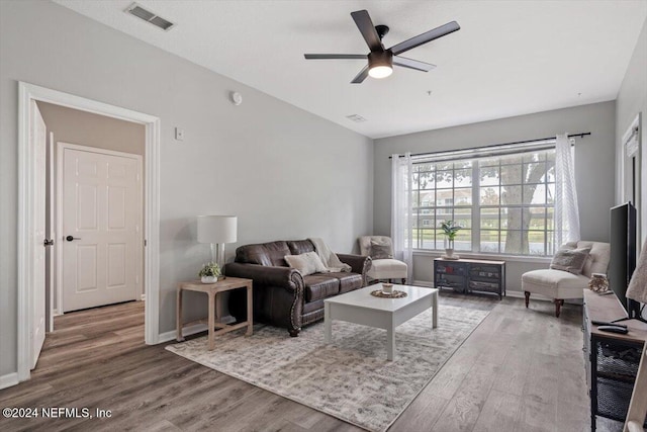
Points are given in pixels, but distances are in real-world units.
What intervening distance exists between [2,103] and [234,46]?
6.03 ft

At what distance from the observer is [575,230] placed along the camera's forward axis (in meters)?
4.91

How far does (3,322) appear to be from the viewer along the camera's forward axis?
8.12ft

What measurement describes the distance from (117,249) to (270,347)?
10.0 ft

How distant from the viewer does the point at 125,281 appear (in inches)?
197

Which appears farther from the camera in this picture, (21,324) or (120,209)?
(120,209)

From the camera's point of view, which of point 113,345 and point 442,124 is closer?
point 113,345

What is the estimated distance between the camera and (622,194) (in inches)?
163

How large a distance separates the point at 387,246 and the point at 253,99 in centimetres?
335

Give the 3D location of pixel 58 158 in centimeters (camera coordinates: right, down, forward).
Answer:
(-329, -71, 439)

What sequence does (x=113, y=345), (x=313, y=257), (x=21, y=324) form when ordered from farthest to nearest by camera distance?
1. (x=313, y=257)
2. (x=113, y=345)
3. (x=21, y=324)

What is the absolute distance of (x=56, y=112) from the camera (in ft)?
14.4

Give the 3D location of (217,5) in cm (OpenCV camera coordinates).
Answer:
(-81, -161, 272)

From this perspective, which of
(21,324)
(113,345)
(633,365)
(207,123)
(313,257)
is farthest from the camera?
(313,257)

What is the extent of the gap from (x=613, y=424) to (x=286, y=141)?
427 centimetres

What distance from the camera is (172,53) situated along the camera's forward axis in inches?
138

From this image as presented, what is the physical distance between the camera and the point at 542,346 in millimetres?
3293

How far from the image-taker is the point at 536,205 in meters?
5.45

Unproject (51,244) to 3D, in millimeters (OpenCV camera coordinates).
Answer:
(-2761, 287, 3594)

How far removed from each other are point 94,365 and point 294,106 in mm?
3819

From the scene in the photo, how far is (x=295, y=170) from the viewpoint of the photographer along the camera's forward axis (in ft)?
16.8

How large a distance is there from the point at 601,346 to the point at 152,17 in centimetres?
392

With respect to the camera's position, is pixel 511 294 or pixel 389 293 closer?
pixel 389 293
